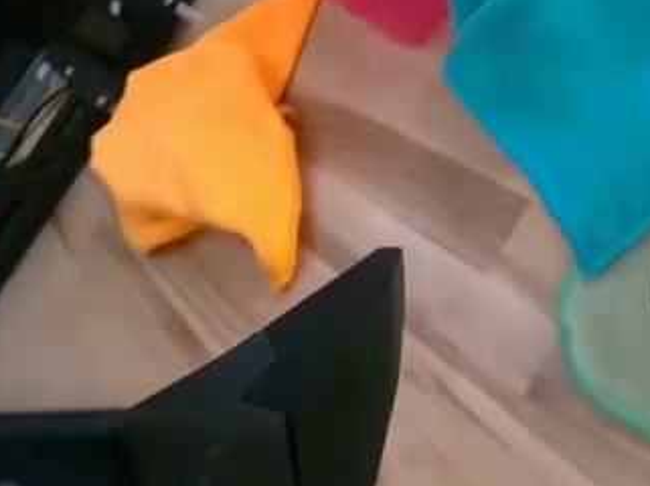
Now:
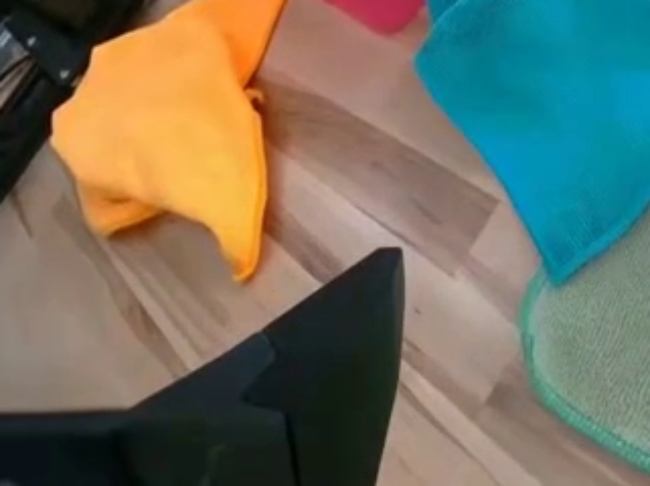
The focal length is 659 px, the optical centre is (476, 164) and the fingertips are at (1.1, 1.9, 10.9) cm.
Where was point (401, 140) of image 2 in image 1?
[433, 148]
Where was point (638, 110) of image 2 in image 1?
out of view
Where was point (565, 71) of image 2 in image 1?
[590, 71]
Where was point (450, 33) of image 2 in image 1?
[476, 39]
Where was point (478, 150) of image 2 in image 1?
[507, 152]
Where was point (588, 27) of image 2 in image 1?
[609, 27]
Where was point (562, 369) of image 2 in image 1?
[600, 359]
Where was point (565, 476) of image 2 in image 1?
[608, 465]
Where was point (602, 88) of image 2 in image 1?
[626, 85]
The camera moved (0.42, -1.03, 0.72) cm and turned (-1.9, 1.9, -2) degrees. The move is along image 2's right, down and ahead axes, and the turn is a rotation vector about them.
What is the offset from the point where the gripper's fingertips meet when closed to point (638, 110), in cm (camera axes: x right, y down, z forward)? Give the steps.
In image 1: out of view, so can't triangulate
Estimated depth: about 29.0 cm
Right of the camera = (x - centre x) * depth / focal length = (638 - 476) * 29.0 / 659 = 7.1 cm
Down from the camera = (y - centre y) * depth / focal length = (110 - 164) * 29.0 / 659 = -2.4 cm
From the fingertips = (right, down, depth) - fingertips = (7.1, -2.4, 29.0) - (1.1, 1.9, 10.9) = (6.0, -4.3, 18.1) cm
Would the fingertips close on that exact spot? no
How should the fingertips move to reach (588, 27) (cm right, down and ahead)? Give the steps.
In image 1: (609, 27)
Lens distortion: small
Corrected for the turn = (609, 27) rotated by (1.9, -1.9, 2) degrees = (592, 9)
Disparity in y = 9 - 27 = -18 px
Pixels from centre = 9 - 164 = -155 px
Depth = (focal length * move down - pixels from centre * move ahead) / disparity = (659 * (-1.03) - (-155) * 0.72) / (-18) = (-678.77 - (-111.6)) / (-18) = -567.17 / (-18) = 31.5 cm
Right of the camera = (x - centre x) * depth / focal length = (588 - 476) * 31.5 / 659 = 5.4 cm
Down from the camera = (y - centre y) * depth / focal length = (27 - 164) * 31.5 / 659 = -6.5 cm
From the fingertips = (right, down, depth) - fingertips = (5.4, -6.5, 31.5) - (1.1, 1.9, 10.9) = (4.3, -8.4, 20.6) cm
Would the fingertips close on that exact spot? no
